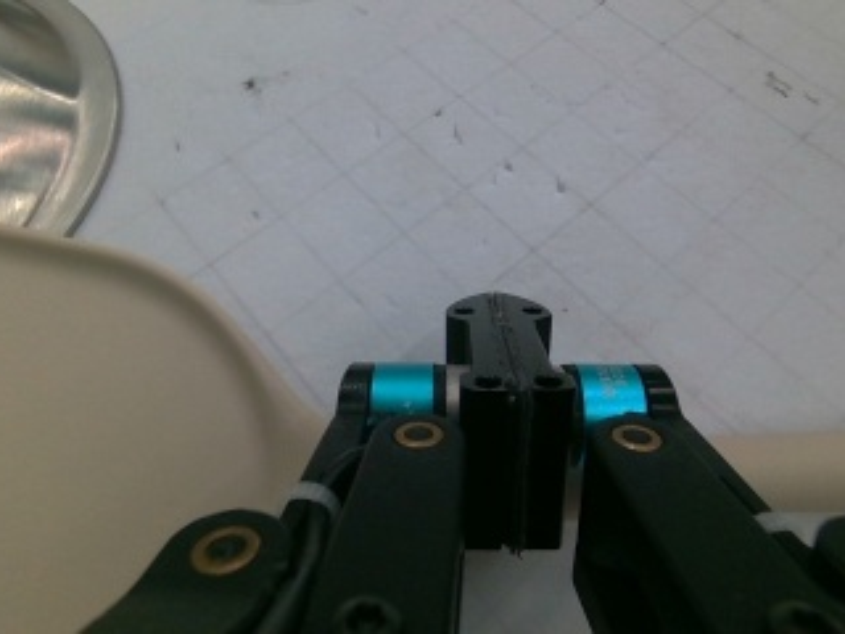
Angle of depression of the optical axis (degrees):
64
